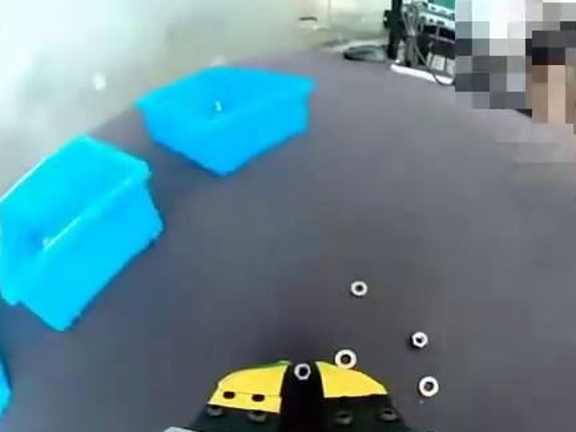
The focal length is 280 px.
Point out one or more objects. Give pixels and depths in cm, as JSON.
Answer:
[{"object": "dark desk", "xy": [471, 204], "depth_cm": 20.4}, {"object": "small silver nut", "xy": [302, 371], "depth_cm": 11.9}]

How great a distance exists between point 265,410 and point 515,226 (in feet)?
0.767

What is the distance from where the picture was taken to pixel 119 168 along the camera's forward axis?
17.6 cm

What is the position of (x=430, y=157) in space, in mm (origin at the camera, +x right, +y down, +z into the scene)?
(141, -62, 255)

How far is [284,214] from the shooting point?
0.670ft

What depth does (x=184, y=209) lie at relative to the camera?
0.217 metres

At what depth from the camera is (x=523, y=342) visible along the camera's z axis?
113mm

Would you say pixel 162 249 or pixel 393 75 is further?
pixel 393 75

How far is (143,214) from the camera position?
0.580ft

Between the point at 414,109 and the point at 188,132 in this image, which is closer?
the point at 188,132

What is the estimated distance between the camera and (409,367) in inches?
4.60

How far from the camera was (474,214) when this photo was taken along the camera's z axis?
0.193 meters

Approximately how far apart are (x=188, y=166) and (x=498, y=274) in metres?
0.281

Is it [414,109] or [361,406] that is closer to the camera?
[361,406]

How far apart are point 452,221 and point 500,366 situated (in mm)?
115

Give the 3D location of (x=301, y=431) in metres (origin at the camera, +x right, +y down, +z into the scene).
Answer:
(0.004, 0.094, 0.098)

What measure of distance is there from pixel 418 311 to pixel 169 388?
142mm

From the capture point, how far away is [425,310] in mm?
140
